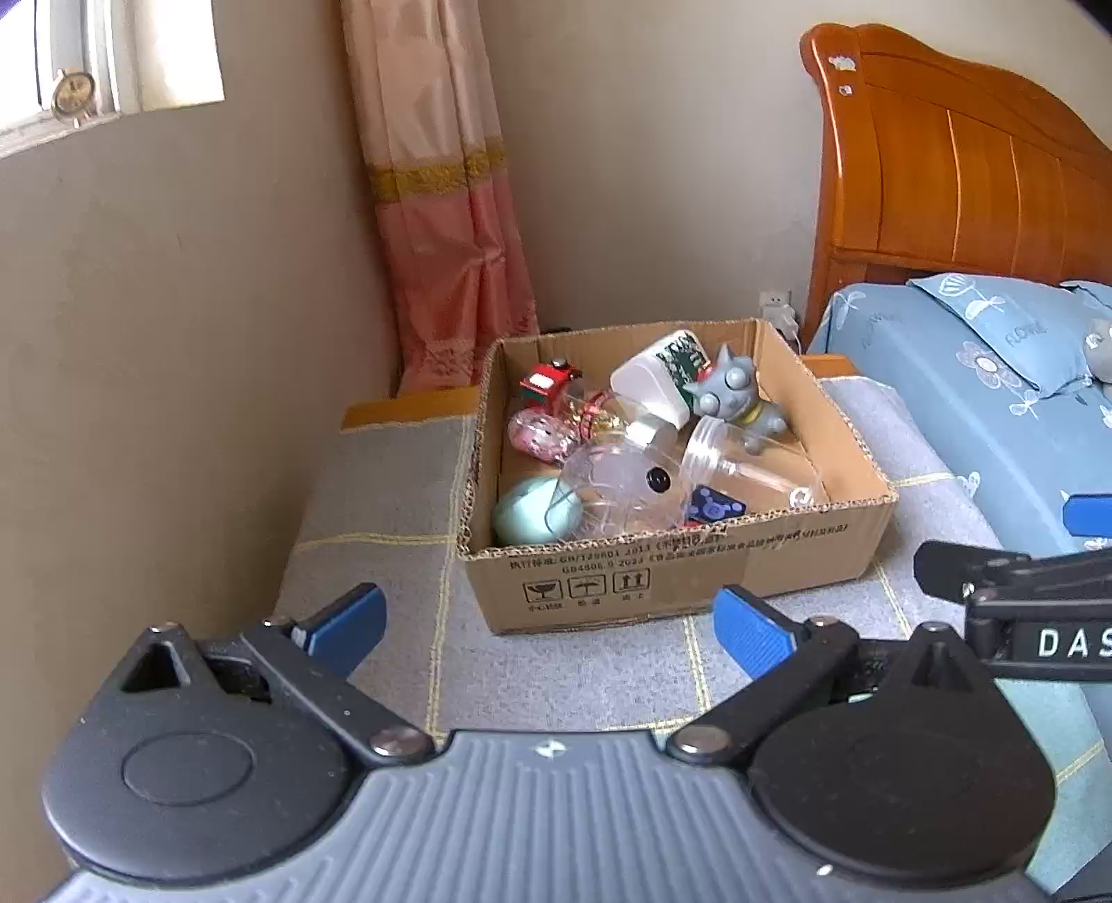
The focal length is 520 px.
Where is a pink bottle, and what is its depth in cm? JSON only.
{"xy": [539, 435], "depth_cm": 38.5}
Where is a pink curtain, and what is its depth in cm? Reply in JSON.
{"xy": [445, 230], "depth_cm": 74.7}
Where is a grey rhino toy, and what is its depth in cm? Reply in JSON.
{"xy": [734, 393], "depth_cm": 35.5}
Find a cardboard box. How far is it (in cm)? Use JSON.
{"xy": [682, 567], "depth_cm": 26.8}
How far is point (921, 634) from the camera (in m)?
0.080
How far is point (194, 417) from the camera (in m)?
0.340
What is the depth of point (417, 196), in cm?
69.5
